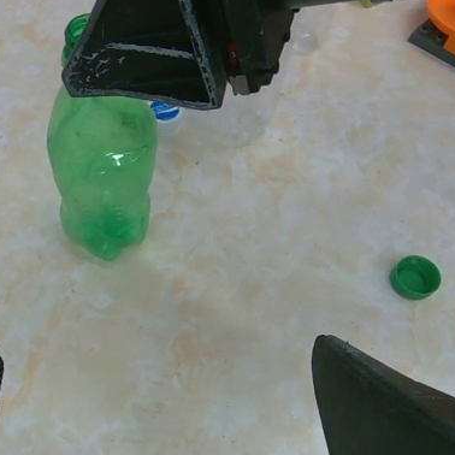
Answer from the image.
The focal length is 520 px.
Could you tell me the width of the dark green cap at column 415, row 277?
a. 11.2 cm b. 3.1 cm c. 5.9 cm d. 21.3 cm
b
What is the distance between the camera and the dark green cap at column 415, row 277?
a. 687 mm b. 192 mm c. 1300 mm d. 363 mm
d
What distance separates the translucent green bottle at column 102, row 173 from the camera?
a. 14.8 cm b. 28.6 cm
b
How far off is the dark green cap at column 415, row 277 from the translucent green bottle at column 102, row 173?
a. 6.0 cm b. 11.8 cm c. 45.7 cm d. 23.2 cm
d
